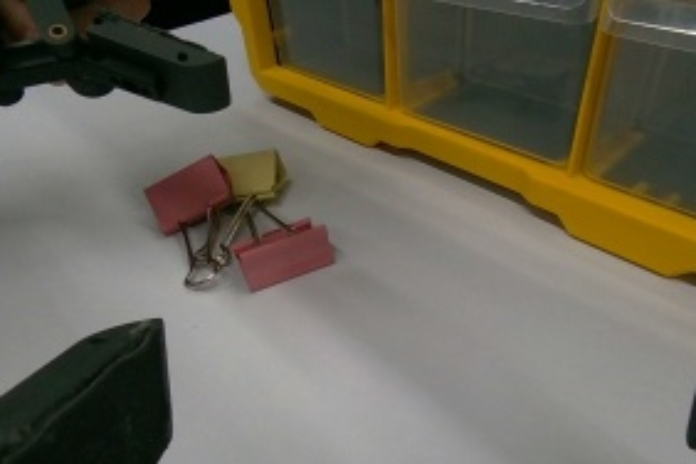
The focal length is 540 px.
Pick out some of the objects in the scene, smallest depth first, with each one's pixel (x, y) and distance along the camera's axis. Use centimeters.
pink binder clip: [285, 252], 24.5 cm
pink binder clip: [193, 193], 27.6 cm

